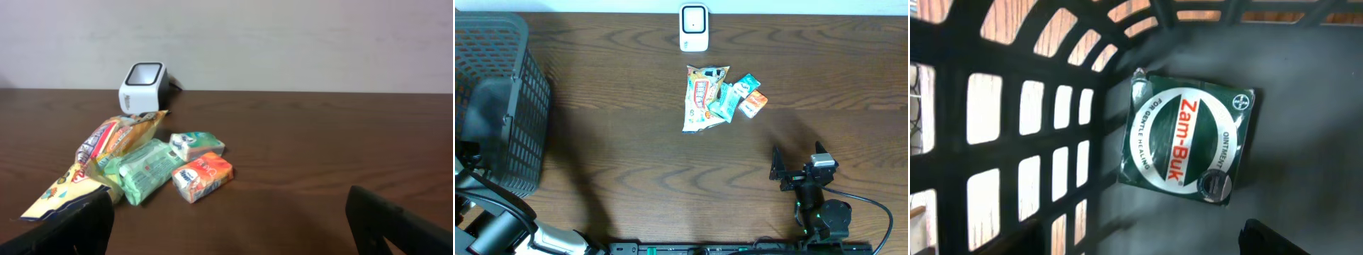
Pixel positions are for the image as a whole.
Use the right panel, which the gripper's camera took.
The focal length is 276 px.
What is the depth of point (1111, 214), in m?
0.179
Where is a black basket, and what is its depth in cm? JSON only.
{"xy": [943, 36], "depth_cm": 6.5}
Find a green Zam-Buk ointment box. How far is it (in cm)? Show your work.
Location: (1189, 138)
Edge pixels: (1126, 126), (1244, 149)
Size in pixels = √((1244 - 1126)² + (149 - 126)²) = 120 px
Actual size ≈ 6.1 cm
Distance = focal length × actual size / size in pixels = 276 × 6.1 / 120 = 14.0 cm
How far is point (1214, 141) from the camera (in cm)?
14.0
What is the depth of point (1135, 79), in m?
0.142
